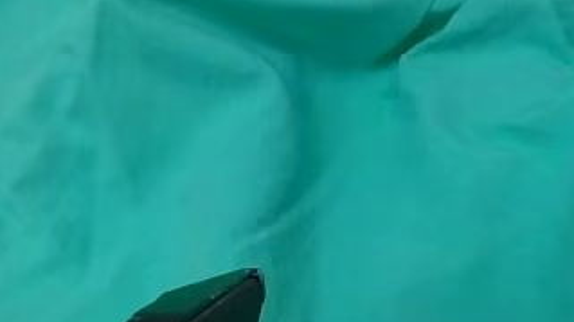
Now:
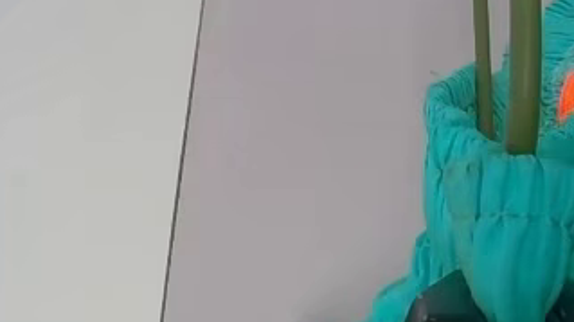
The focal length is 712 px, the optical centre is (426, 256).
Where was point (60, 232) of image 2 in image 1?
out of view
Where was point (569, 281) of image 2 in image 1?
on the gripper
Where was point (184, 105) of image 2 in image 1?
out of view
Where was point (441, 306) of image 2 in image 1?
on the gripper
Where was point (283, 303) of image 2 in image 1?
out of view
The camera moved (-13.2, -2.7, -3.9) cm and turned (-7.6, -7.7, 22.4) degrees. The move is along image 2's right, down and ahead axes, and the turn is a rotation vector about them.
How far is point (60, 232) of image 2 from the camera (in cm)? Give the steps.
Match in image 1: out of view, so can't triangulate
Depth by eye ≈ 31.3 cm
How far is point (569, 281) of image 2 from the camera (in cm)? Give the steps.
Match in image 1: it moves with the camera, so can't triangulate
Depth by eye ≈ 8.0 cm
